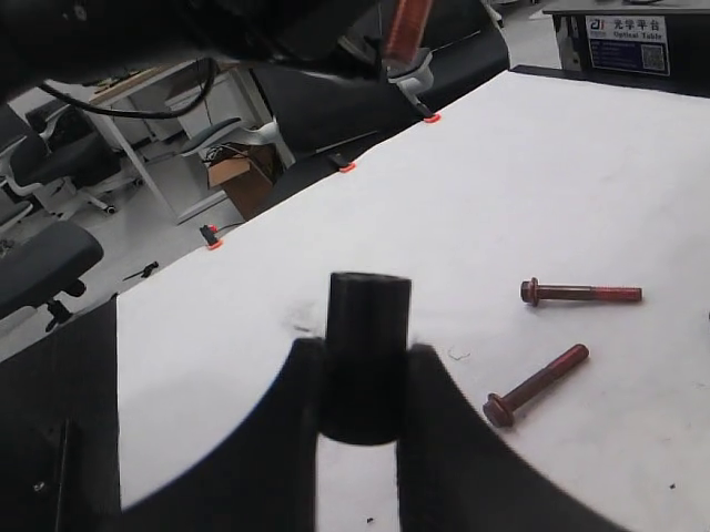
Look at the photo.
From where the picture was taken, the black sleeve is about 110 mm away.
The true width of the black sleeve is 16 mm.
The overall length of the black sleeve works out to 34 mm.
